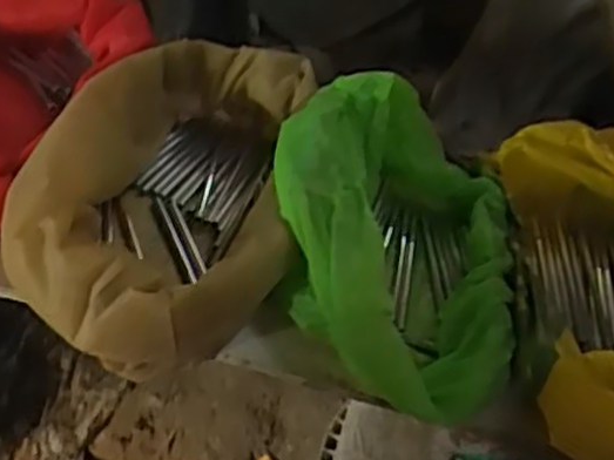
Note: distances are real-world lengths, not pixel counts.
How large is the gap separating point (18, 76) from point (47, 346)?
46.9 cm

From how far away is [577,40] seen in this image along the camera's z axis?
1220 mm

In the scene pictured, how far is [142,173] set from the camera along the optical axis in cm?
64.2

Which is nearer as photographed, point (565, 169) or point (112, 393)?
point (565, 169)

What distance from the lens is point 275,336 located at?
0.562 metres

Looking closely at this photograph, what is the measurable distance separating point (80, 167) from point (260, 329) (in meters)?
0.189

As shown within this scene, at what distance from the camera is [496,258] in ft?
1.925

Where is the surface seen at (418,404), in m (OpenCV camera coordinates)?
(0.068, 0.106, 0.530)

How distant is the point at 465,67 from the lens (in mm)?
1368

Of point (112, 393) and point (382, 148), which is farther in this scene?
point (112, 393)

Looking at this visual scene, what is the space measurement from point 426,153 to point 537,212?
0.349 ft

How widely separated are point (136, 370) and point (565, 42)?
2.968 ft

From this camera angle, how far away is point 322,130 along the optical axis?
1.951ft

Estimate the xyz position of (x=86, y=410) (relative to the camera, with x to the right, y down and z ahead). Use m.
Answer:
(-0.244, 0.199, 0.958)

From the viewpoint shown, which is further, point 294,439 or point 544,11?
point 544,11

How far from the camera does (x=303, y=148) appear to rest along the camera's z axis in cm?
59.1

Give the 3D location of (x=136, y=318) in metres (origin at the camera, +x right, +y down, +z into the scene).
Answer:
(-0.097, 0.050, 0.493)

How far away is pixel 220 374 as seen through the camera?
94.3 centimetres

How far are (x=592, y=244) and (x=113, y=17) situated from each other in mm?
425

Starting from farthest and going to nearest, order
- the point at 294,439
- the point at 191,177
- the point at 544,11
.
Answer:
the point at 544,11 → the point at 294,439 → the point at 191,177

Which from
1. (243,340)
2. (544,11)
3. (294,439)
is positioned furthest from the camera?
(544,11)

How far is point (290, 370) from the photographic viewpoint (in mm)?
554

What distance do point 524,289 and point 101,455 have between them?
1.712 feet
